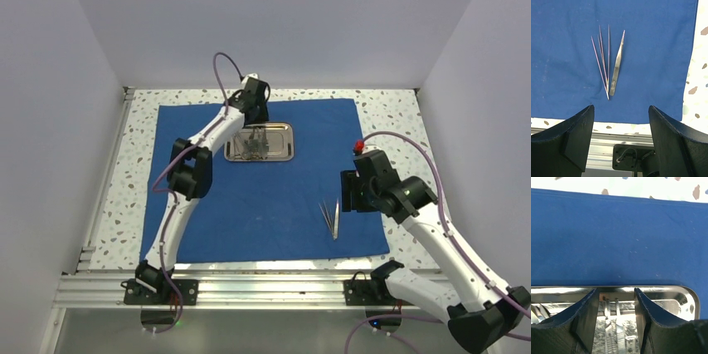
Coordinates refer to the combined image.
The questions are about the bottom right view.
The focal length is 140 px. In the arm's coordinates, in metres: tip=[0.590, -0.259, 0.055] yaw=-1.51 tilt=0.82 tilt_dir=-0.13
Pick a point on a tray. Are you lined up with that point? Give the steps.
Tray: at (681, 297)
Where the gripper would land, going straight down: (613, 286)
Offset right in the picture ≈ 0.092 m
Offset up in the picture ≈ -0.018 m
Picture right, in the arm's axes = (cos(yaw), sin(yaw)) = (cos(-1.51), sin(-1.51)) = (0.061, -0.998)
Picture up, in the arm's axes = (-sin(yaw), cos(yaw)) = (0.998, 0.061)
Move = offset right · picture right + offset up · picture up = 0.092 · (0.061, -0.998) + (-0.018) · (0.998, 0.061) = (-0.012, -0.093) m
Goal = tip + move = (0.590, -0.259) + (-0.012, -0.093) = (0.578, -0.352) m
Length of the move = √((-0.012)² + (-0.093)²) = 0.094 m
Lined up (within 0.02 m)? 0.094 ≥ 0.02, so no
